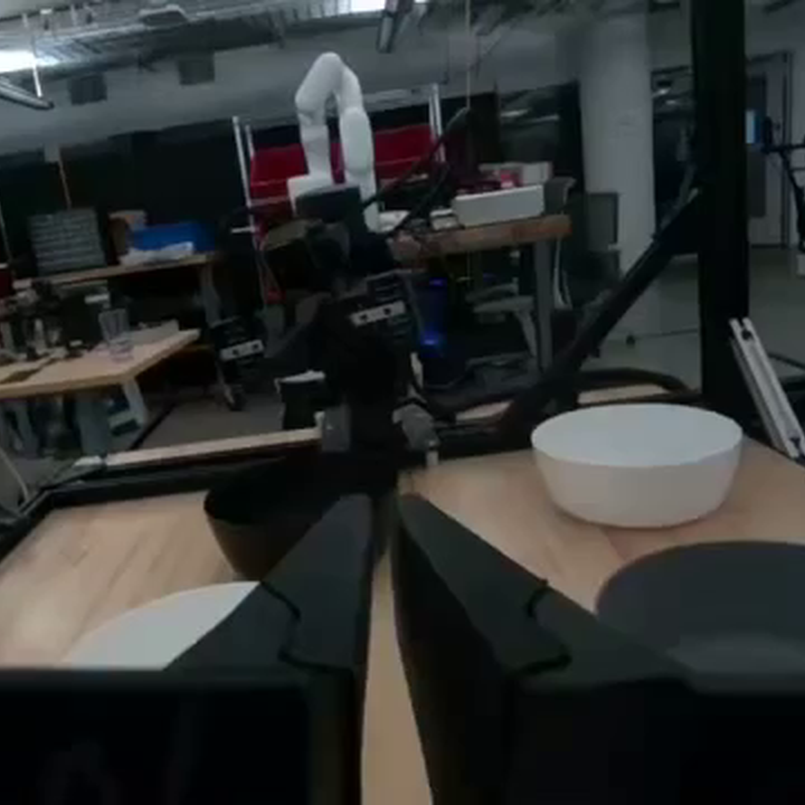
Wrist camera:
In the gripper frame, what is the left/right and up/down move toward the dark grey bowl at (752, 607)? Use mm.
Move the gripper 222 mm right and 180 mm down.
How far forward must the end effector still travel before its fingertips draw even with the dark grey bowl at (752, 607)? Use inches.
I'd say 9.3 in.
